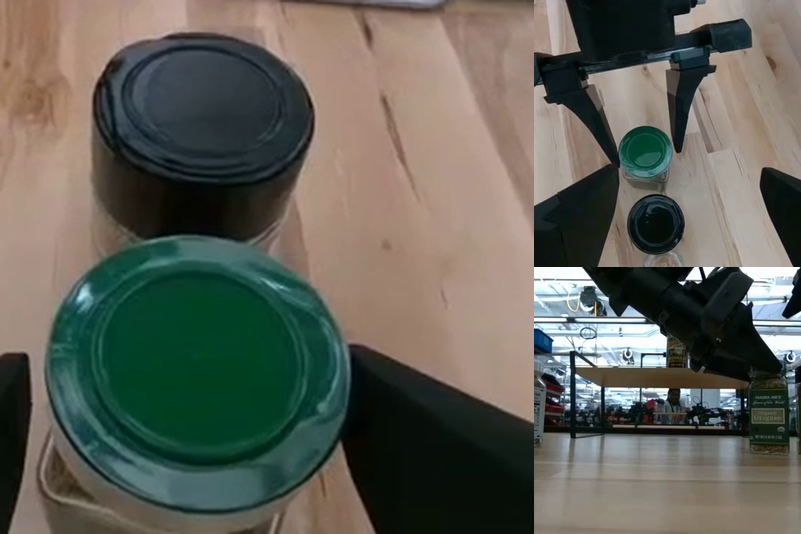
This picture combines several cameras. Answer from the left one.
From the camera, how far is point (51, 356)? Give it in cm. 9.1cm
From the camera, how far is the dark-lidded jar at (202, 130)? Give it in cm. 12.6cm
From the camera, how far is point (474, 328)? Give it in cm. 24.3cm
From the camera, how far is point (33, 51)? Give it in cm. 28.2cm
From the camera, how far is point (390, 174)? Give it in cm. 27.9cm
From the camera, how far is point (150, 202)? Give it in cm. 12.3cm
